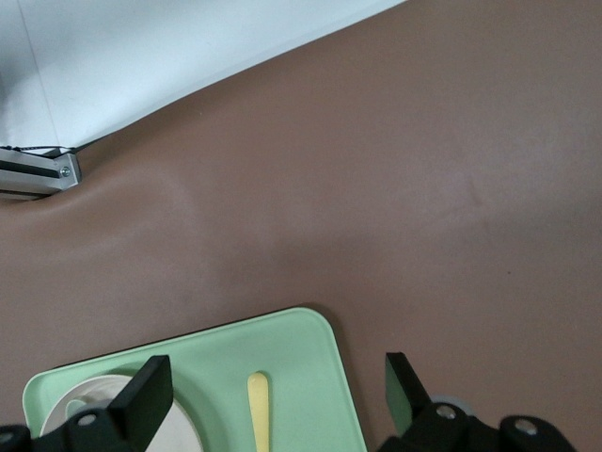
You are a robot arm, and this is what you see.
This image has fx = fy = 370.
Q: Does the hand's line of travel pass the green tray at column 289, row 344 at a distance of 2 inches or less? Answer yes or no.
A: no
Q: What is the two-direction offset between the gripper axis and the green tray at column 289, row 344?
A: You'd move 0.1 inches left and 3.4 inches down.
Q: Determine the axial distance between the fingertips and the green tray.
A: Estimated 8.1 inches.
